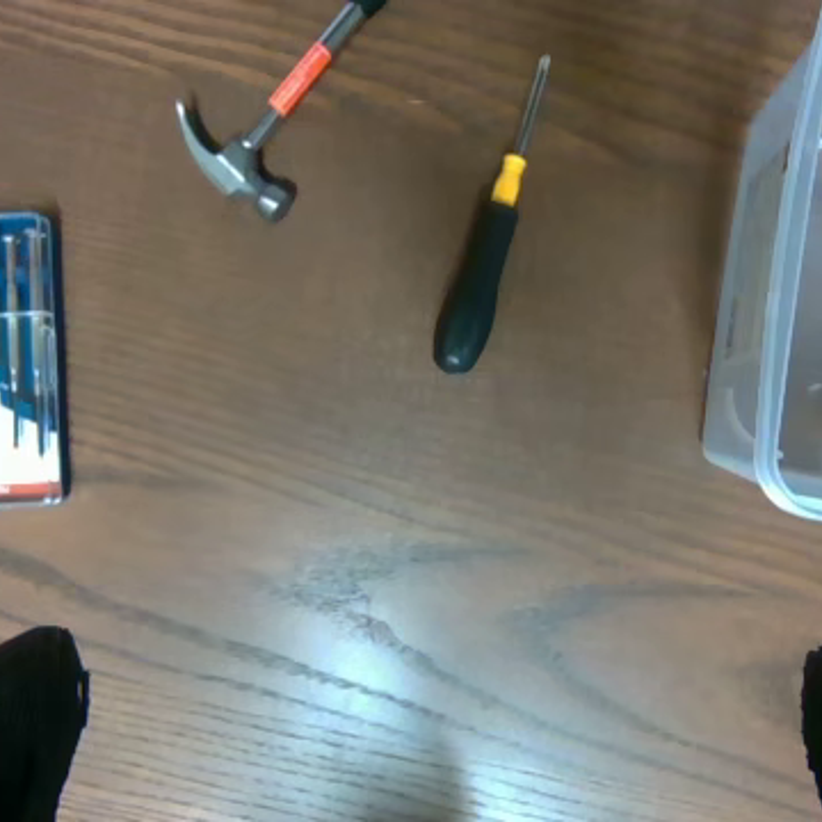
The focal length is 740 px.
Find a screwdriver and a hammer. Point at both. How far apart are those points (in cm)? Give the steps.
Screwdriver: pixel (469, 316), depth ~ 32.6 cm
Hammer: pixel (229, 163), depth ~ 33.4 cm
Gap across the image ~ 12.9 cm
Depth gap = 33.4 - 32.6 = 0.8 cm
Total distance = sqrt(gap across the image**2 + depth gap**2) = sqrt(12.9**2 + 0.8**2) = 12.9 cm
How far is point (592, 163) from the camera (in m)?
0.337
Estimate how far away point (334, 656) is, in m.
0.336
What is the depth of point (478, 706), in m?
0.335
